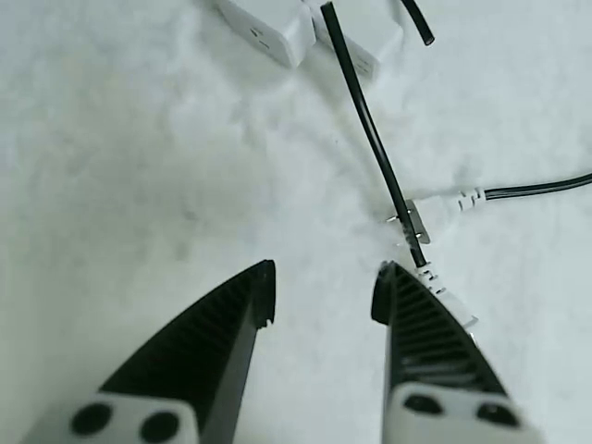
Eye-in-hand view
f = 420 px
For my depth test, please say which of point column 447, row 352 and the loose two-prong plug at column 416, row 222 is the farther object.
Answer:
loose two-prong plug at column 416, row 222
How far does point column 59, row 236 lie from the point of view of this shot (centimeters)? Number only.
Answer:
22.2
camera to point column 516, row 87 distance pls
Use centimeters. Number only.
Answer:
21.1
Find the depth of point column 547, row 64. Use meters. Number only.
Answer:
0.210
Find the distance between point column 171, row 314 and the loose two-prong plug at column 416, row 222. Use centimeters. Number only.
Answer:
13.1
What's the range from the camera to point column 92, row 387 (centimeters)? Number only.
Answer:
21.5
